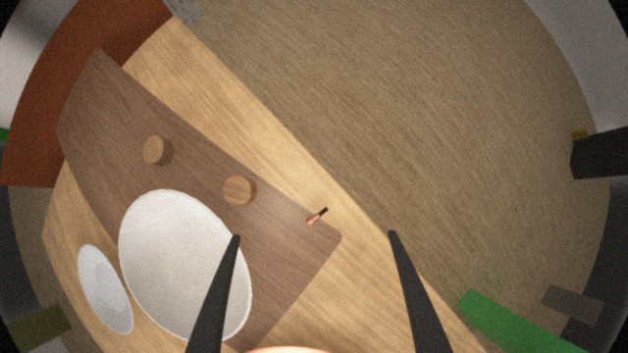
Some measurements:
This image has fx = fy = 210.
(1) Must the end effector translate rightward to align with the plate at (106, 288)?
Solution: No.
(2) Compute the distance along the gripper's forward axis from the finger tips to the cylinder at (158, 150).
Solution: About 10 centimeters.
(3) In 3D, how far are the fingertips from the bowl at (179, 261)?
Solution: About 19 centimeters.
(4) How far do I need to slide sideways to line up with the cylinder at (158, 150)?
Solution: 17 centimeters to the left.
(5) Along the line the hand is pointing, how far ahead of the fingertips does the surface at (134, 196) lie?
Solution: About 8 centimeters.
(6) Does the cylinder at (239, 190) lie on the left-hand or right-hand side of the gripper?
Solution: Left.
